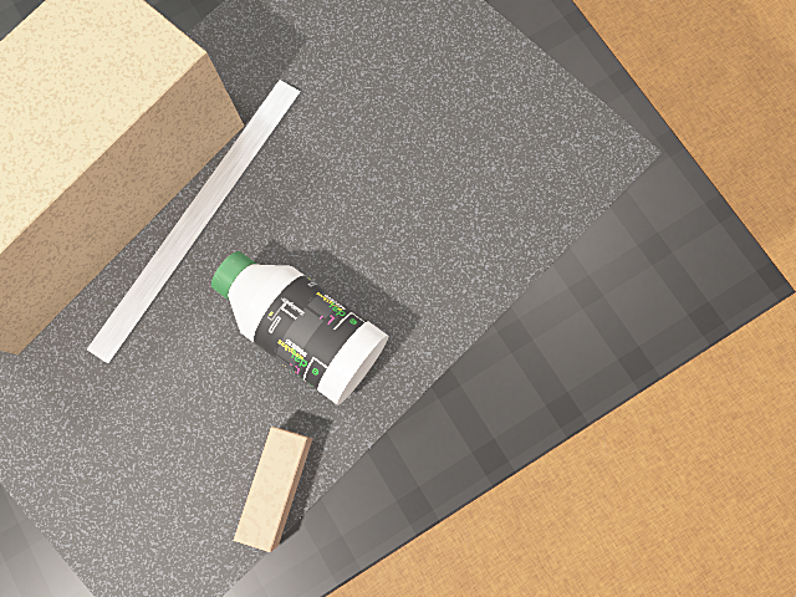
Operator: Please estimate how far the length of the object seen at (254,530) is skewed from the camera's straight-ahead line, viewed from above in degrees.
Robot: 21
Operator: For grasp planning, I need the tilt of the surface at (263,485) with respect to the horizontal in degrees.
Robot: 0
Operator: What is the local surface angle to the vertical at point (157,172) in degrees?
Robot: 0
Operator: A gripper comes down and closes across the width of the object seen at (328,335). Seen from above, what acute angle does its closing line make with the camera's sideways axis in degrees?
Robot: 50
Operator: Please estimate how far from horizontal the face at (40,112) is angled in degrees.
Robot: 0
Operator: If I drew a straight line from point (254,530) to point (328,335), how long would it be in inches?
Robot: 5
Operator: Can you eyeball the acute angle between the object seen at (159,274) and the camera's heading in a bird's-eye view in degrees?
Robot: 36
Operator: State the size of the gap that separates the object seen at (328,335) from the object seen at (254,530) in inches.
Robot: 1
